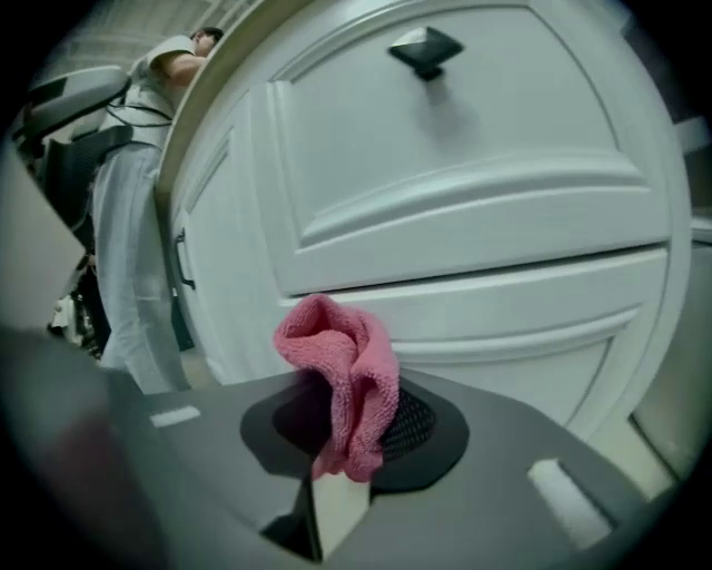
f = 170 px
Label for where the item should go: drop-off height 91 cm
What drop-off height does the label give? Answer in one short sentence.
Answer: The label gives a drop-off height of 91 cm.
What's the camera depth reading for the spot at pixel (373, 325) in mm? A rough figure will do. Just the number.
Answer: 98
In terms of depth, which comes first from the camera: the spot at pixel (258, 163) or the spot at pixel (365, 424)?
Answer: spot at pixel (365, 424)
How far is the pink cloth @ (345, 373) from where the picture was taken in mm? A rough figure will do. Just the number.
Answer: 76
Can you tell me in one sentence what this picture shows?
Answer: A wrist or gripper camera looks past a gripper with a crumpled pink cloth toward white cabinet drawers, with a person standing at the left.
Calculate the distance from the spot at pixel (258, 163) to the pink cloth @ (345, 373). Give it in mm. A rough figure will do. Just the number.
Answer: 165
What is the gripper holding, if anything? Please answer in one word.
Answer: Cloth
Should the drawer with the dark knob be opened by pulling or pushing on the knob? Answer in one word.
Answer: Pulling
